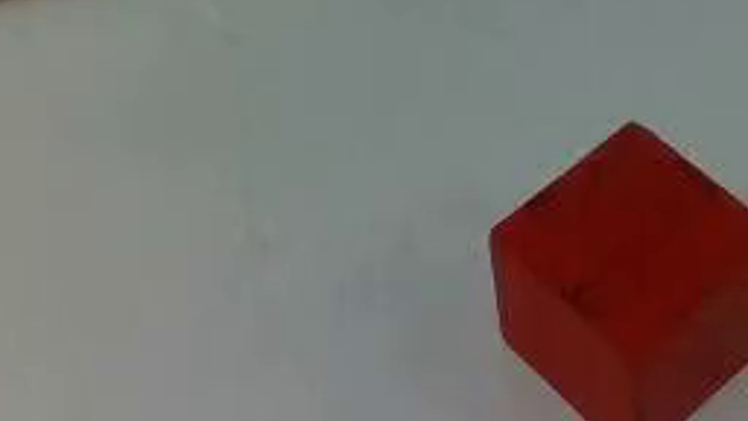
Tell me the width of the red block in the real world. (Unit: inches)
=> 2.6
